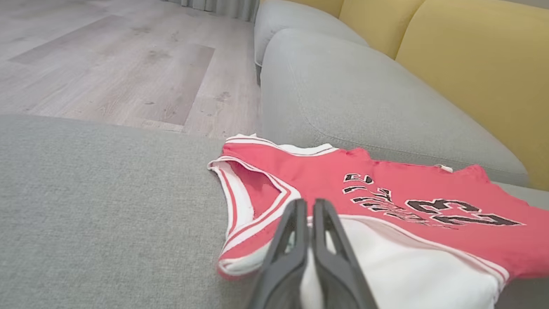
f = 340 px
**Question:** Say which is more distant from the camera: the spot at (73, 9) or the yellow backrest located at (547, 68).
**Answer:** The spot at (73, 9)

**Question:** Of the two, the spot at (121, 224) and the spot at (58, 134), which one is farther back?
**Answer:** The spot at (58, 134)

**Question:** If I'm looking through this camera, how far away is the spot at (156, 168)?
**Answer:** 35.3cm

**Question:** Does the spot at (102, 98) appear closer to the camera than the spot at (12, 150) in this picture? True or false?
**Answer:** False

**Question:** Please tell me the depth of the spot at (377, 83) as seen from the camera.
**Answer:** 93.3cm

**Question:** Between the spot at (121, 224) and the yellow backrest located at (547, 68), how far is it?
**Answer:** 99.2cm

